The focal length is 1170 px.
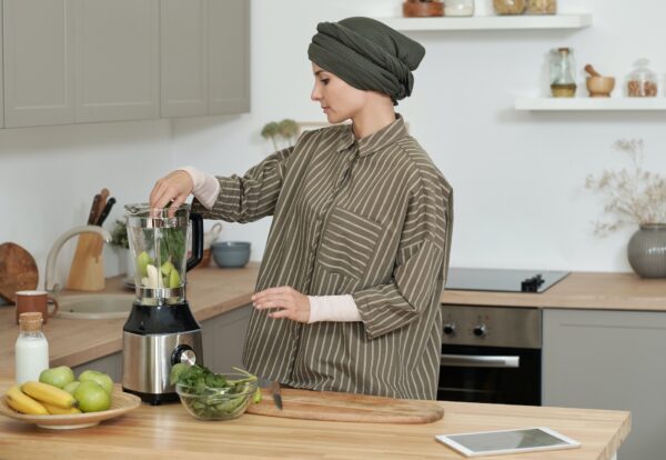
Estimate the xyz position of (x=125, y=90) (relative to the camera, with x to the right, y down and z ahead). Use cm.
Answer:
(-67, -45, 378)

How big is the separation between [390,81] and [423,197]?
285 millimetres

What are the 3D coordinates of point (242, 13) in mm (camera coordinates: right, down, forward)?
(-369, -881, 4789)

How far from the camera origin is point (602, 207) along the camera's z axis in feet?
14.9

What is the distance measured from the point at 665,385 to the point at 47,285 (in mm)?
2077

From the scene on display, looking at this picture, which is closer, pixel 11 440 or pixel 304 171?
pixel 11 440

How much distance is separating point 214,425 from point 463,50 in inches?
107

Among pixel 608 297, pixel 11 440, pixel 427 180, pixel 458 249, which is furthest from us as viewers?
pixel 458 249

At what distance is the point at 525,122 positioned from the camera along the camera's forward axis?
461 centimetres

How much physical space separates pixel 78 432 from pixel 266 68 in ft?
9.44

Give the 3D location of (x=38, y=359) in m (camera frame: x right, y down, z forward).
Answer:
(-0.62, 0.27, 2.48)

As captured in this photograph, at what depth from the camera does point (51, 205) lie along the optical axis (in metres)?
4.05

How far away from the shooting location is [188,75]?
168 inches

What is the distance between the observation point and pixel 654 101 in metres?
4.30

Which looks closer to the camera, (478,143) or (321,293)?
(321,293)

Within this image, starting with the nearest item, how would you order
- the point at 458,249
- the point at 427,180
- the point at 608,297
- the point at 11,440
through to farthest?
the point at 11,440 → the point at 427,180 → the point at 608,297 → the point at 458,249

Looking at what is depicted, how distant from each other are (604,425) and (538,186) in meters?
2.41

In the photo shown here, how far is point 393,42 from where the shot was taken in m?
2.69

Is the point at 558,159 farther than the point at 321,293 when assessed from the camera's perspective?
Yes

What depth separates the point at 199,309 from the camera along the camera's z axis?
3.74 metres

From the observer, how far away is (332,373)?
266cm

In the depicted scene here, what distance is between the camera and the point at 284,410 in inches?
92.8
